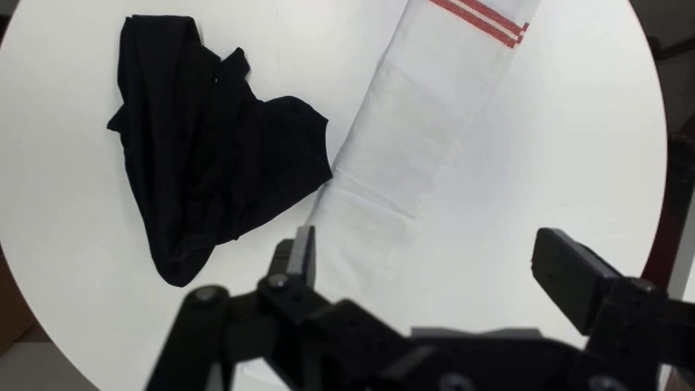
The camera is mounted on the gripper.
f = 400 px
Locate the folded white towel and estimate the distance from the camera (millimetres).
x=412, y=125, 498 mm
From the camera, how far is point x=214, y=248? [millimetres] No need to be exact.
Seen from the camera, point x=214, y=248 lies at a depth of 554 mm.
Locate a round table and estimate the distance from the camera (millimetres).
x=575, y=174, 521 mm
